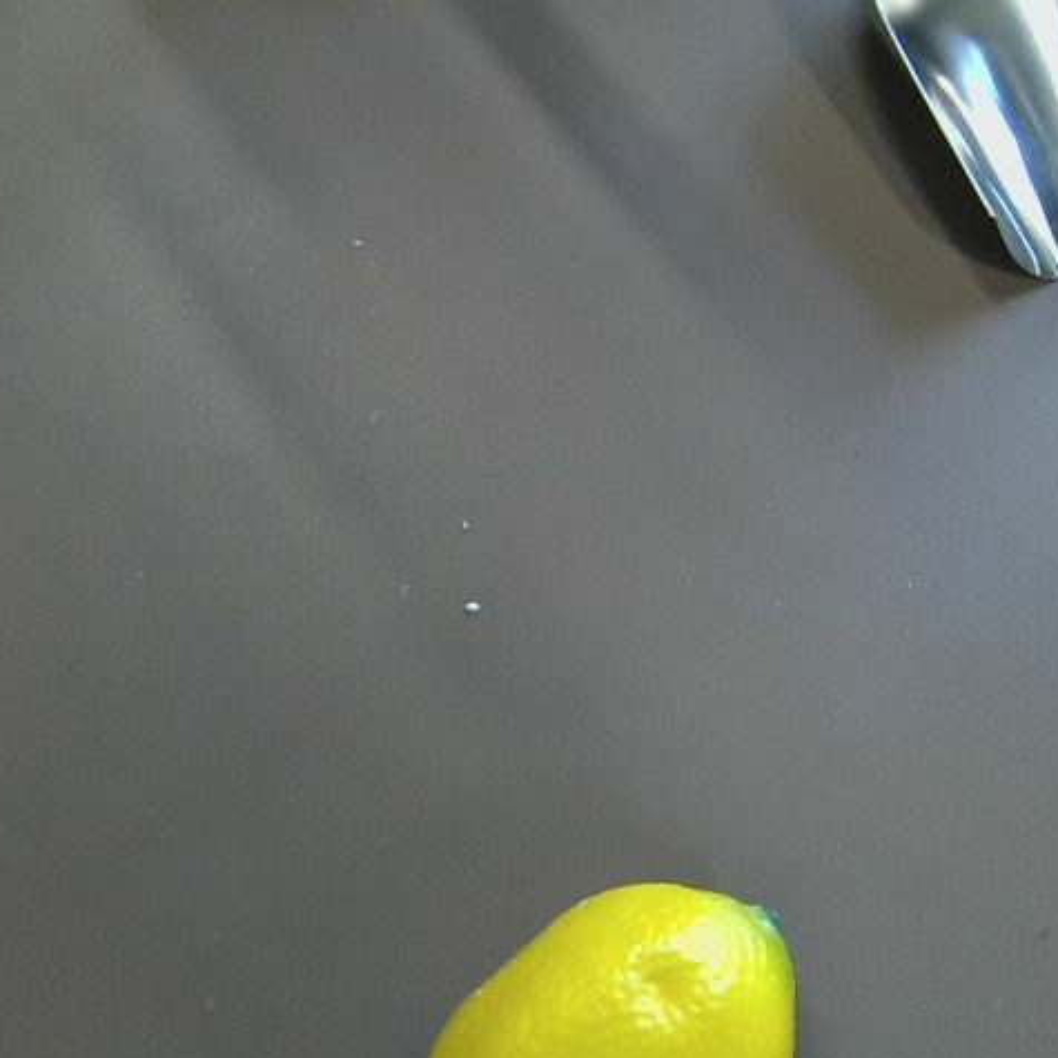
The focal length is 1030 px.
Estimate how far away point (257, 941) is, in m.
0.26
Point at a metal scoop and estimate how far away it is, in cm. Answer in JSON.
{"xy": [1050, 123], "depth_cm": 30.5}
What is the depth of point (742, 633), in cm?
28.4
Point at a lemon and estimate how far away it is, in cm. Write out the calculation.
Location: (627, 985)
Endpoints: (491, 975), (794, 975)
Apparent span = 794 − 491 = 303 px
True span ≈ 6.6 cm
Distance = focal length × true span / apparent span = 1030 × 6.6 / 303 = 22.4 cm
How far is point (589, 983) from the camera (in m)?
0.21
